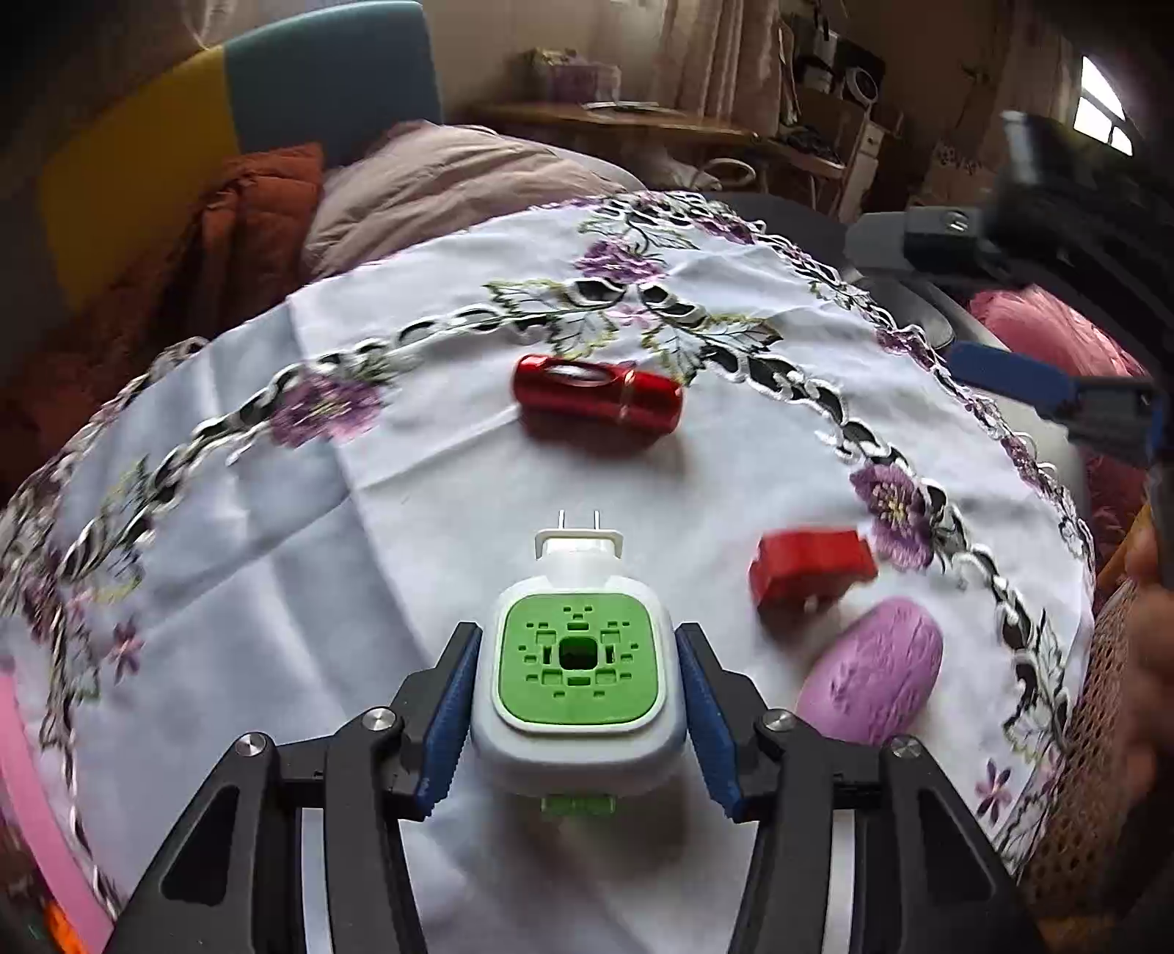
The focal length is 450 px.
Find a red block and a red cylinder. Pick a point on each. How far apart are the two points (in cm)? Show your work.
Red block: pixel (800, 564), depth ~ 12.8 cm
Red cylinder: pixel (613, 392), depth ~ 17.8 cm
Difference across the image ~ 8.5 cm
Depth difference = 17.8 - 12.8 = 5.0 cm
Distance = sqrt(difference across the image**2 + depth difference**2) = sqrt(8.5**2 + 5.0**2) = 9.9 cm
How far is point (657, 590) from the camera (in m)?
0.154
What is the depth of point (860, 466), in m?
0.192
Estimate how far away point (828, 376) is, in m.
0.229
